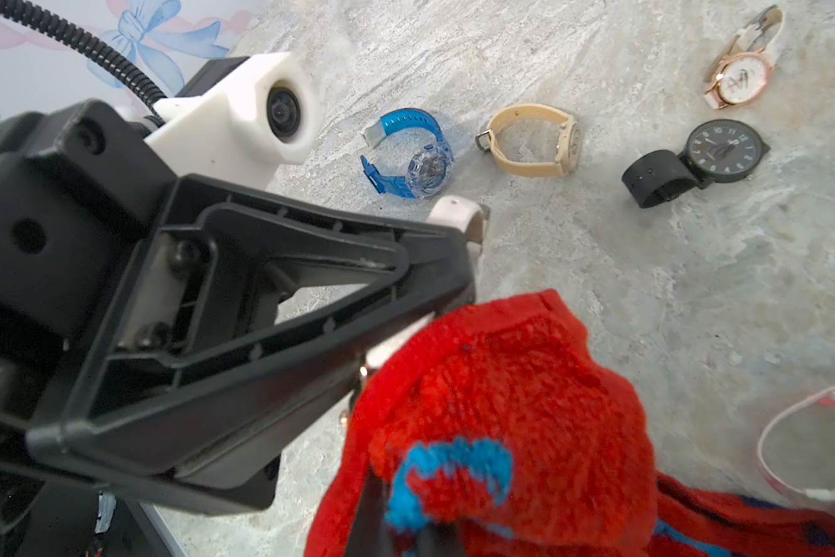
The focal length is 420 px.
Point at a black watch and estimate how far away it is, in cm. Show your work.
Position in the image: (723, 152)
Edge pixels: (624, 183), (761, 138)
Size in pixels = √((761 − 624)² + (183 − 138)²) = 144 px
Actual size ≈ 8.8 cm
Distance = focal length × actual size ÷ size in pixels = 420 × 8.8 ÷ 144 = 25.7 cm
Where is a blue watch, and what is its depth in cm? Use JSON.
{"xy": [428, 171], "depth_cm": 32.3}
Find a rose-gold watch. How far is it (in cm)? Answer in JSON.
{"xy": [736, 78], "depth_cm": 26.6}
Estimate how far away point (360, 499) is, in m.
0.082
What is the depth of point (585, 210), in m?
0.290
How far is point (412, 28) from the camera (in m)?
0.431
